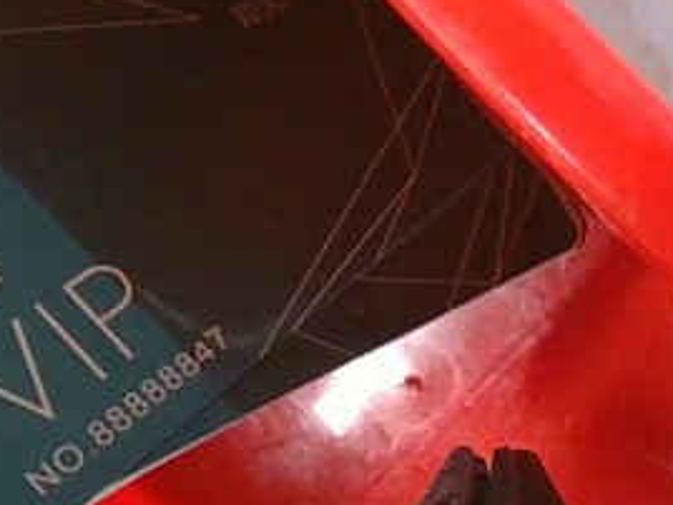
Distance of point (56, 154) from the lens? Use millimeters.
I'd estimate 119 mm.
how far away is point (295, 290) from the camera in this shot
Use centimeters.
It's roughly 12 cm from the lens.
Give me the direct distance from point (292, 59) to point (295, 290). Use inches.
Somewhere around 1 in.
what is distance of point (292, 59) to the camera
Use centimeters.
Looks like 13 cm.
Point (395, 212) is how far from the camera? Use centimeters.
13 cm or so.
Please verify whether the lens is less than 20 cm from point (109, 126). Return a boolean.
True
